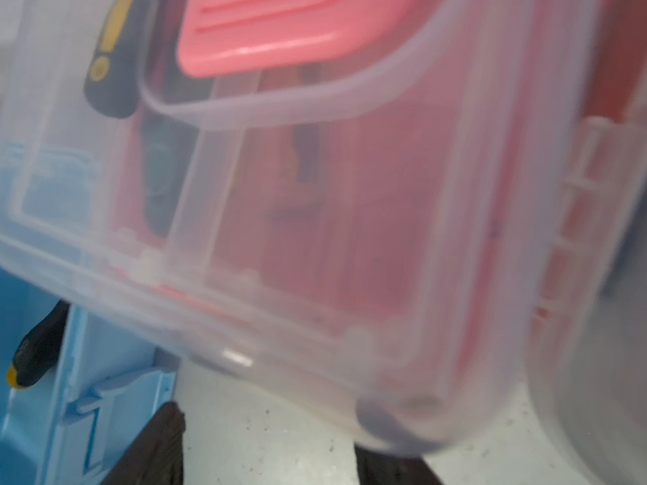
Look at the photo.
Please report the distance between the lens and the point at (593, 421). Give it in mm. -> 160
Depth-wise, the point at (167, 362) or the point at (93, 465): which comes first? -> point at (93, 465)
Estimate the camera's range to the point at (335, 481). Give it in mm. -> 178
